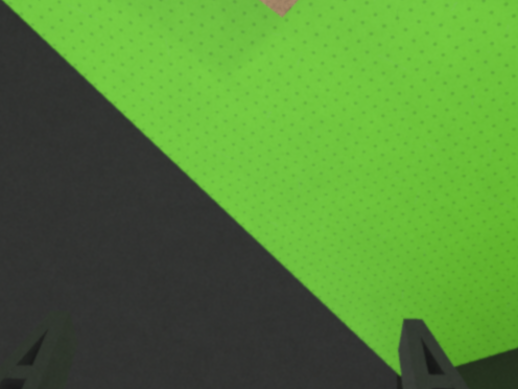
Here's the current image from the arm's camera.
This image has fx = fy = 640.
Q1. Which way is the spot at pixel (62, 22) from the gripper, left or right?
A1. left

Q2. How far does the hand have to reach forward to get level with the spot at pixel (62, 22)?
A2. ~0.349 metres

